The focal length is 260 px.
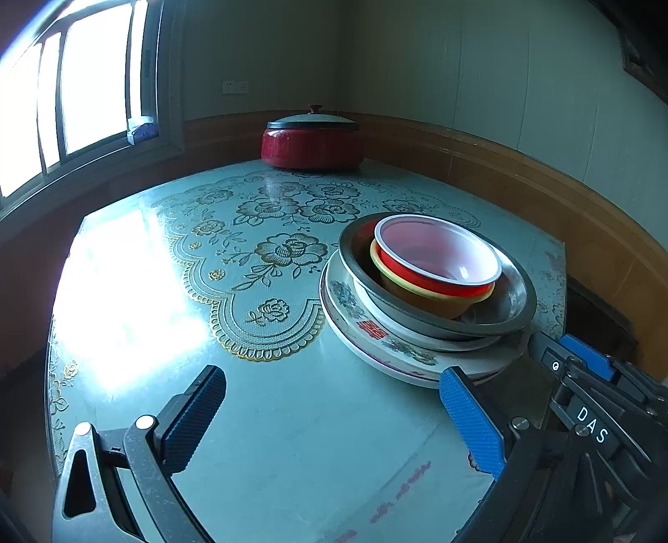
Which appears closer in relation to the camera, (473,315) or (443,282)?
(443,282)

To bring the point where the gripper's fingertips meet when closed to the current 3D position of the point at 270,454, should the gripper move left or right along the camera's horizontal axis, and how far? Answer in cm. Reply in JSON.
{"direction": "left", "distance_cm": 4.2}

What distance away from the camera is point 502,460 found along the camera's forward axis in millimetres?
53

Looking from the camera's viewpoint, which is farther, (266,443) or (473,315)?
(473,315)

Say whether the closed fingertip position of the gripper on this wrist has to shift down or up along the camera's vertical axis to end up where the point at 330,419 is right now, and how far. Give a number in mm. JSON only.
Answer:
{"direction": "down", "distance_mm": 58}

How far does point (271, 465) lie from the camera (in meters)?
0.14

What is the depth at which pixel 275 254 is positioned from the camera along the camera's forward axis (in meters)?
0.33

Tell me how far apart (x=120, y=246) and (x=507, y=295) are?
576 millimetres

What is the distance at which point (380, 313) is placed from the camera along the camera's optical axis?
19.4 cm

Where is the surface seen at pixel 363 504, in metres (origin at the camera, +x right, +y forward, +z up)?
(0.020, 0.123, -0.137)

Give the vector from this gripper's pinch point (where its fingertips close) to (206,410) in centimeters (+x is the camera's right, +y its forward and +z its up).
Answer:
(-4.8, -4.7, -1.1)

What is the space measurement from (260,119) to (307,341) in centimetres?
147.2

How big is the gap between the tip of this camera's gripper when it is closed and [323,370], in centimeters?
8.1

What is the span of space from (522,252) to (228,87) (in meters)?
1.49

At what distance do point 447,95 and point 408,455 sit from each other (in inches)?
60.63

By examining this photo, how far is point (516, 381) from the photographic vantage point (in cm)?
19.4

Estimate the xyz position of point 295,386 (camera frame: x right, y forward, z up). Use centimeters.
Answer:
(-2.9, 19.2, -7.4)

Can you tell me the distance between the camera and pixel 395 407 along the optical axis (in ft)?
0.59

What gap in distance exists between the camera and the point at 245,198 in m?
0.49

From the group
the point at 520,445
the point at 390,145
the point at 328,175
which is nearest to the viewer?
the point at 520,445

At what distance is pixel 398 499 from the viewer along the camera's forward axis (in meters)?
0.12

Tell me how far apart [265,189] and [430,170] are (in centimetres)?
114.8

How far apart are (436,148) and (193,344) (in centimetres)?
149.0

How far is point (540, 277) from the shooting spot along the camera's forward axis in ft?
1.13

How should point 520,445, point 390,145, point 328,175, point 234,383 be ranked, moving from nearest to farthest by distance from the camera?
point 520,445, point 234,383, point 328,175, point 390,145

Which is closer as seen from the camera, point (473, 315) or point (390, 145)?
point (473, 315)

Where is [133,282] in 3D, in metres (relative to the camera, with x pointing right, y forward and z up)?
(-0.270, 0.272, 0.013)
